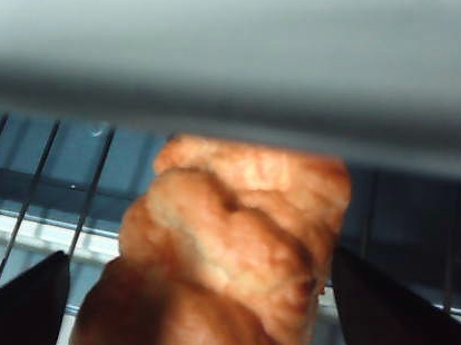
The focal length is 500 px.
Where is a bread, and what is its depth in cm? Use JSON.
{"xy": [194, 324], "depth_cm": 9.0}
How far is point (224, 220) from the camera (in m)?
0.10
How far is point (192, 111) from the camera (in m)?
0.07
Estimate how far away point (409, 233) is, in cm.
19.7
